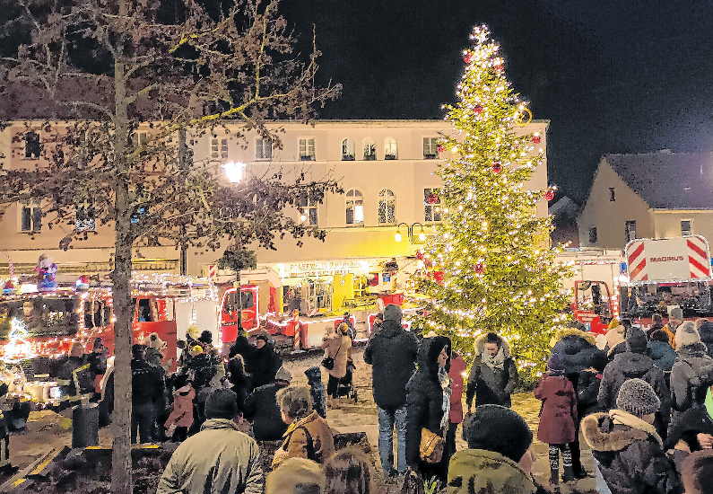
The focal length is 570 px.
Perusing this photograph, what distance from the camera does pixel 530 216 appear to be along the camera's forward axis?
13438 mm

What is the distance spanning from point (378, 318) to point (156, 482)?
22.2ft

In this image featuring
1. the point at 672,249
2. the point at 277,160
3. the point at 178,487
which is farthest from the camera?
the point at 277,160

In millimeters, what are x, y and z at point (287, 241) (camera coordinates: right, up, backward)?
(-3748, 316, -30906)

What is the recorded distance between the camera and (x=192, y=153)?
8.02 meters

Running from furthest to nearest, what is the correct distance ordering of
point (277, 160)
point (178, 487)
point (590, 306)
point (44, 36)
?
point (277, 160) > point (590, 306) > point (44, 36) > point (178, 487)

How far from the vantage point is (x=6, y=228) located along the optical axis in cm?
2984

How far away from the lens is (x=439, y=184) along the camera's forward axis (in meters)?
32.1

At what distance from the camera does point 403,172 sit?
3206 cm

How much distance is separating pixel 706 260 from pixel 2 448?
16.2 m

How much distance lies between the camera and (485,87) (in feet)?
44.6

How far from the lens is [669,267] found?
14984mm

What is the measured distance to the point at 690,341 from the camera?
6.80 metres

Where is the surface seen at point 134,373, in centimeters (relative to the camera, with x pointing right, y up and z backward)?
(-332, -188, -851)

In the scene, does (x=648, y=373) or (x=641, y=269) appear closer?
(x=648, y=373)

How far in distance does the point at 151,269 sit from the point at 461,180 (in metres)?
21.3

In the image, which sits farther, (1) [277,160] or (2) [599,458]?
(1) [277,160]

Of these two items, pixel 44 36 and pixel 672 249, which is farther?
pixel 672 249

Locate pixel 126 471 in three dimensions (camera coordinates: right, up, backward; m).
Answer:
(-2.73, -2.66, -6.74)

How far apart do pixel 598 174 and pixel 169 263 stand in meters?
34.2

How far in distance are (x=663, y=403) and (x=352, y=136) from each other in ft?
88.8

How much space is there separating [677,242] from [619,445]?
12.8 meters

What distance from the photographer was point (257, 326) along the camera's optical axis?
21.1 meters
